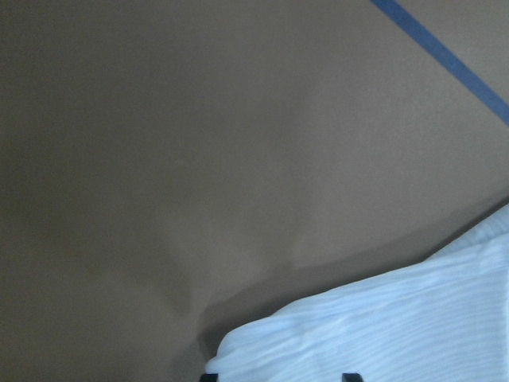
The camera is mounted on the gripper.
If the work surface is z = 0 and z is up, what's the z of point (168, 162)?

0 centimeters.

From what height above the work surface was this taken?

19 centimeters.

